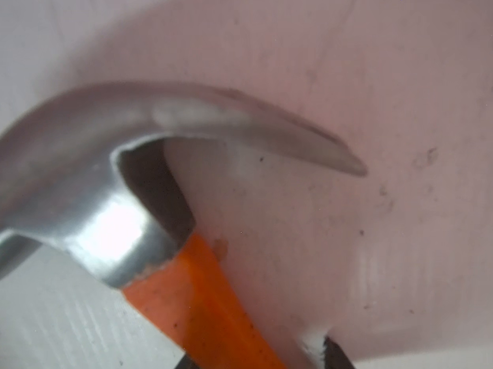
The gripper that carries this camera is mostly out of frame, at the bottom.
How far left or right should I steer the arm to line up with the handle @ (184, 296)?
0.023 metres to the left
